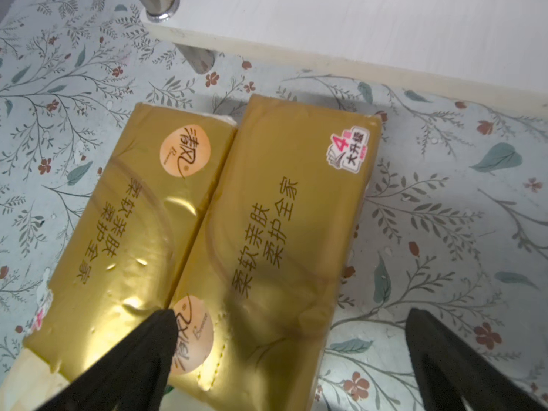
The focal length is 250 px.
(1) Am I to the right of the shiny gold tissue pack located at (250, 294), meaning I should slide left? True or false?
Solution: true
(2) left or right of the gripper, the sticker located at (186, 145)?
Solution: left
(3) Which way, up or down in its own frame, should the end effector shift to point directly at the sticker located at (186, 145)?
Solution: up
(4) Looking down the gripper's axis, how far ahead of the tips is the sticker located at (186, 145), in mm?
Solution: ~84 millimetres
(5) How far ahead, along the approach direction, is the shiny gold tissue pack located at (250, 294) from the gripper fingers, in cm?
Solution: ~2.2 centimetres
